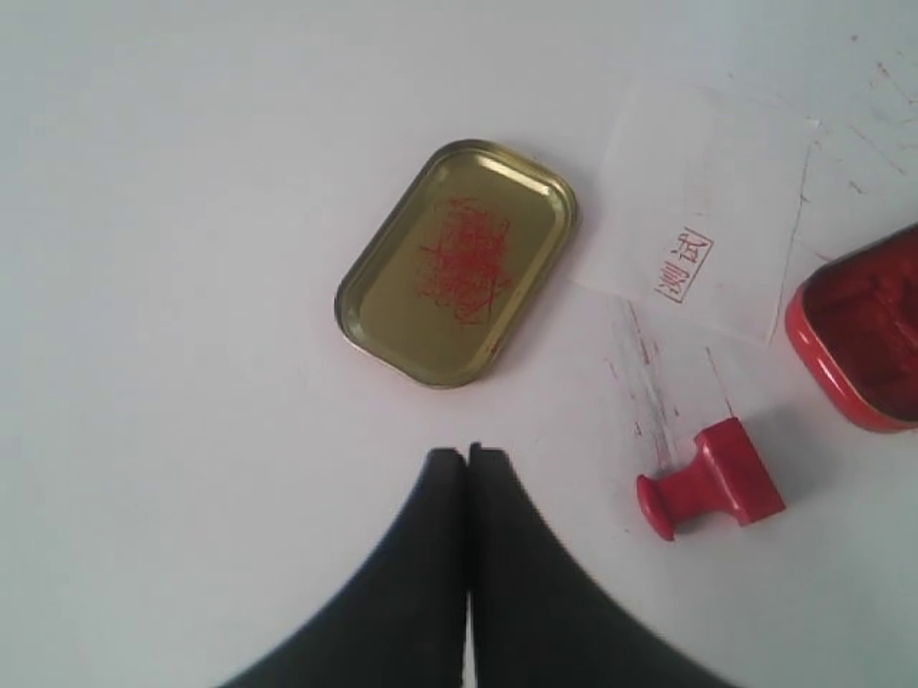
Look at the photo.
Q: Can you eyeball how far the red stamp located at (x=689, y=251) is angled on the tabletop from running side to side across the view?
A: Approx. 60 deg
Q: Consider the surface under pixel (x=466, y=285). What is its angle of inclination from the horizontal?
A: Approx. 0 deg
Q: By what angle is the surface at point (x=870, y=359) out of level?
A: Approx. 3 deg
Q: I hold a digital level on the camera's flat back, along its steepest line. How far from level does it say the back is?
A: Approx. 22 deg
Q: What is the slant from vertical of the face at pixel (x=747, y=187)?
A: Approx. 90 deg
